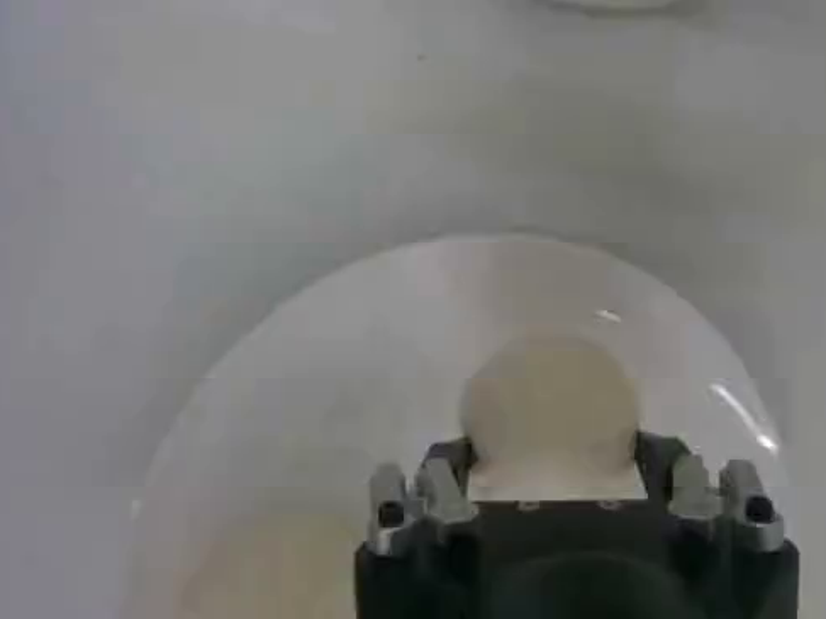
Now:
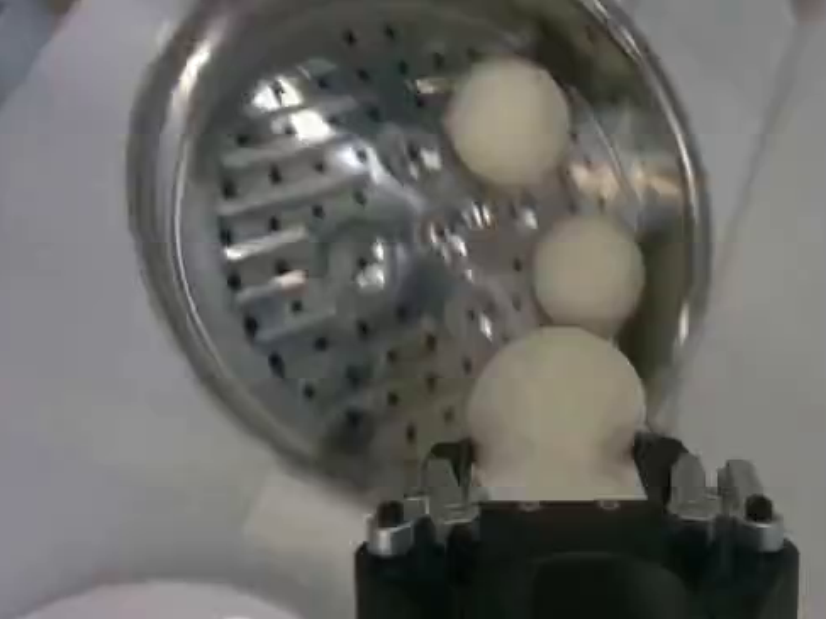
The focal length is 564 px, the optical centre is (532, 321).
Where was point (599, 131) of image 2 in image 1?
out of view
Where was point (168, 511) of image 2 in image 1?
[398, 162]
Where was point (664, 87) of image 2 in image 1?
out of view
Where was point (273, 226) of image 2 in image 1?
out of view
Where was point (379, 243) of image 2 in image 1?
out of view
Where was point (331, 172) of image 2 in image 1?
out of view
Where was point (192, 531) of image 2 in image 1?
[439, 184]
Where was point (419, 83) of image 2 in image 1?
out of view
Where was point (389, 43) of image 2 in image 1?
out of view
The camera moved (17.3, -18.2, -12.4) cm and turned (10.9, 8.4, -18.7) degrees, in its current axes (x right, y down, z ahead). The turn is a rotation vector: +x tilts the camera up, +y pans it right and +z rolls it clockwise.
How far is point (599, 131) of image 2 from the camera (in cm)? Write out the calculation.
Same point in image 1: out of view, so can't triangulate
Estimated depth: about 38.1 cm
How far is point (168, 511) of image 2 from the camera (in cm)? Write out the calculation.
Same point in image 1: (398, 162)
Lens distortion: small
With the camera's turn undone = (398, 162) rotated by (-10.9, -8.4, 18.7) degrees = (358, 220)
Parallax in y = 220 - 511 = -291 px
Pixels from centre = 220 - 321 = -101 px
Depth = (focal length * move down - pixels from centre * move ahead) / parallax = (564 * (-18.2) - (-101) * (-12.4)) / (-291) = (-10264.8 - 1252.4) / (-291) = -11517.2 / (-291) = 39.6 cm
